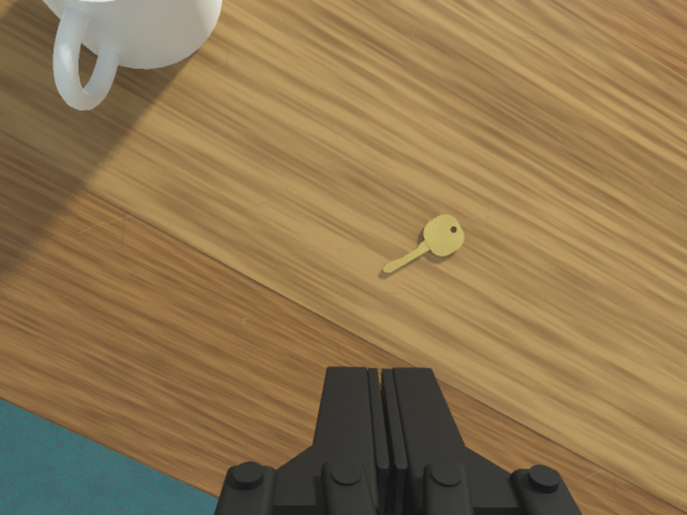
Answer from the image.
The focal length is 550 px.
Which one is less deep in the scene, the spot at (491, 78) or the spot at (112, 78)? For the spot at (491, 78) versus the spot at (112, 78), closer to the camera is the spot at (112, 78).
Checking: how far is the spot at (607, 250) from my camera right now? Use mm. In camera coordinates, the spot at (607, 250) has a depth of 335 mm.
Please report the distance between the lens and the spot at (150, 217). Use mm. Seen from the camera, the spot at (150, 217) lies at a depth of 305 mm.
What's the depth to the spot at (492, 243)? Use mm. The camera sees the spot at (492, 243) at a depth of 327 mm.
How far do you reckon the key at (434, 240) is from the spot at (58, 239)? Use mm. From the key at (434, 240) to the spot at (58, 239) it is 210 mm.
